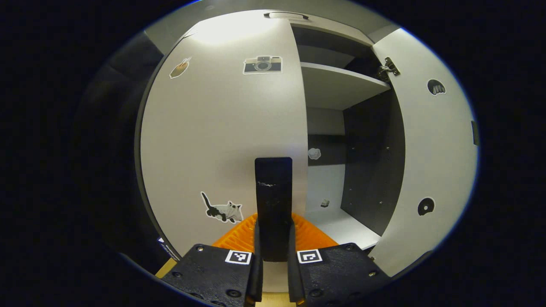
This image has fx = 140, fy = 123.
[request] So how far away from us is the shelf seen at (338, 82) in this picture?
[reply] Around 22.5 cm.
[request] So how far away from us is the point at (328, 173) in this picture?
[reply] Around 45.5 cm.
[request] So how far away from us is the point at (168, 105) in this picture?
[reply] Around 13.4 cm.
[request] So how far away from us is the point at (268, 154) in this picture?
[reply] Around 14.0 cm.
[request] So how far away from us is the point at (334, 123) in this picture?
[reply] Around 44.4 cm.
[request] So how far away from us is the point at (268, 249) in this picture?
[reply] Around 9.9 cm.
